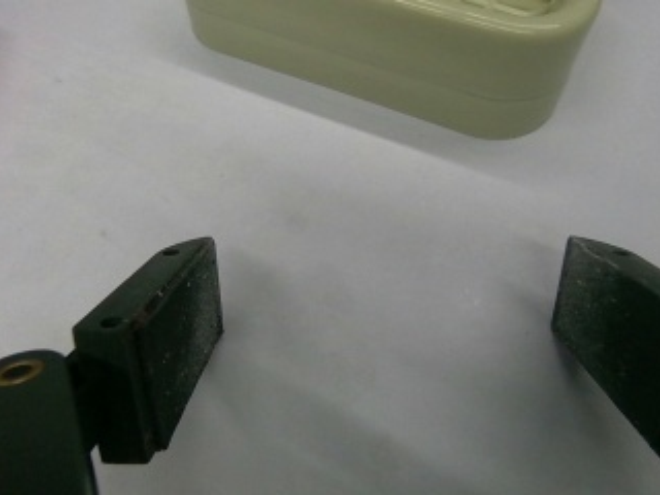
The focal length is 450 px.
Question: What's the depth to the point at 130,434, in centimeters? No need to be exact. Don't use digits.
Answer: Six centimetres

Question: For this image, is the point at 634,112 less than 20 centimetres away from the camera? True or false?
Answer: True

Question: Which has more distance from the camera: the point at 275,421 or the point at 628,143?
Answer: The point at 628,143

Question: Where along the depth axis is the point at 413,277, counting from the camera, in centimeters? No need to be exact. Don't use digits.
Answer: Eleven centimetres

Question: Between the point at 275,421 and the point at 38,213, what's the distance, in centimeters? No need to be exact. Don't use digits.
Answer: Eight centimetres

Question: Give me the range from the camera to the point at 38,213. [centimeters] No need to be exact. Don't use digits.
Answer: Twelve centimetres

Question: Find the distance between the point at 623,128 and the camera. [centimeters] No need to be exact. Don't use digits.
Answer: Thirteen centimetres

